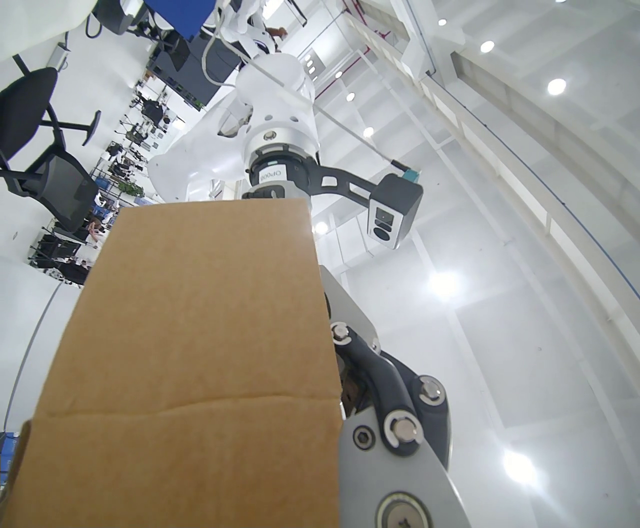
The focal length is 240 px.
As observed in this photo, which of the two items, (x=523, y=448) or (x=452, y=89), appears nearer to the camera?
(x=523, y=448)

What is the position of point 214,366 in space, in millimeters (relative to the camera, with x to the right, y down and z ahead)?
(-24, 24, 59)

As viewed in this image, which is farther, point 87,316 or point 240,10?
point 240,10

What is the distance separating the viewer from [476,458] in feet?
13.603

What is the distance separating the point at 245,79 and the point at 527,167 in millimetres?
5950

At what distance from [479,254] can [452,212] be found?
1.127 metres

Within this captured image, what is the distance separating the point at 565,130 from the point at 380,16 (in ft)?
19.390

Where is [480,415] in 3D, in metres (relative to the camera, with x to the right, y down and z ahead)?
(3.180, 2.729, 4.298)

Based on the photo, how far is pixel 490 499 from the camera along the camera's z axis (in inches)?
151.64

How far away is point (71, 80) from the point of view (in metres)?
2.113

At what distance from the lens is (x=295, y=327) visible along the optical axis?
67mm

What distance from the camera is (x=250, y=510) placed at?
0.153 feet

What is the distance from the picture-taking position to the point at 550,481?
3447 millimetres

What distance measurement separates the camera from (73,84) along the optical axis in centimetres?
220.4

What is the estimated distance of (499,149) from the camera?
4508mm

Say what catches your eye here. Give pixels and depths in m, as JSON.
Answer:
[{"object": "carton panel", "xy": [199, 320], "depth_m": 0.067}]

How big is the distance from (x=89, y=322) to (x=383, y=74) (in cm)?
936.7

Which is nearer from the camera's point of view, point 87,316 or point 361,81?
point 87,316
